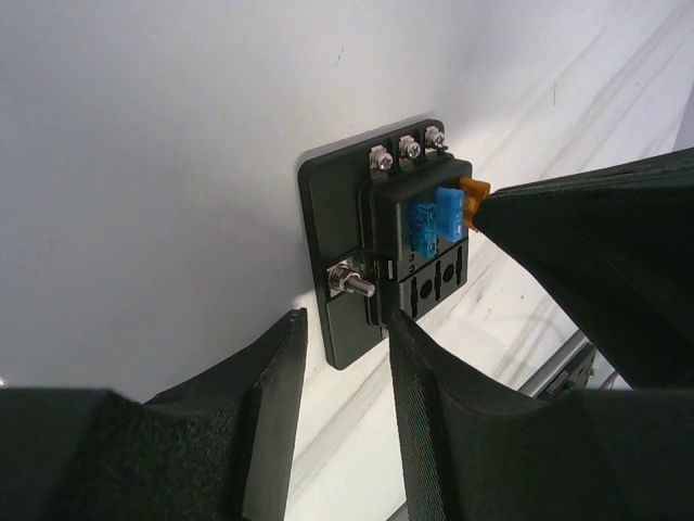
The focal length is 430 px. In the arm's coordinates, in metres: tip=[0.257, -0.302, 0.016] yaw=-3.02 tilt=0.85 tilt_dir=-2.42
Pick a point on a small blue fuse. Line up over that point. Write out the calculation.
Small blue fuse: at (449, 198)
Spot straight below the gripper: (323, 309)
Error right in the picture ≈ 0.038 m
Error up in the picture ≈ 0.039 m
Picture right, in the arm's axes = (cos(yaw), sin(yaw)) = (cos(-3.02), sin(-3.02)) = (-0.993, -0.121)
Picture up, in the arm's axes = (-sin(yaw), cos(yaw)) = (0.121, -0.993)
Move = error right * picture right + error up * picture up = 0.038 * (-0.993, -0.121) + 0.039 * (0.121, -0.993) = (-0.033, -0.043) m
Goal = tip + move = (0.257, -0.302) + (-0.033, -0.043) = (0.224, -0.345) m
Distance to move = sqrt((-0.033)^2 + (-0.043)^2) = 0.054 m
Lined up already (within 0.02 m)? 0.054 >= 0.02, so no
